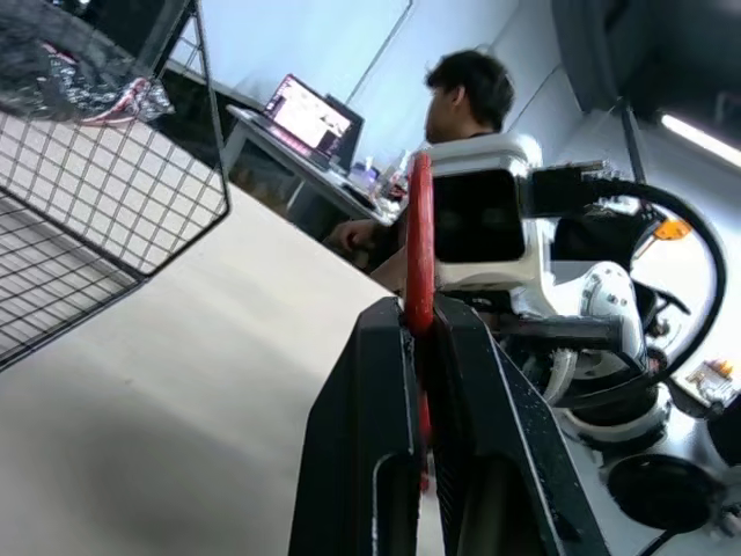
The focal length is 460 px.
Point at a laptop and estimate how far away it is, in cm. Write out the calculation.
Location: (299, 118)
Opposite edges: (272, 98), (339, 145)
Apparent size = √((339 − 272)² + (145 − 98)²) = 82 px
Actual size ≈ 26.8 cm
Distance from the camera = focal length × actual size ÷ apparent size = 460 × 26.8 ÷ 82 = 150.3 cm
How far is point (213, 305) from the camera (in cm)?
32.9
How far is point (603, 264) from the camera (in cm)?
26.4
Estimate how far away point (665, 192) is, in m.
0.17
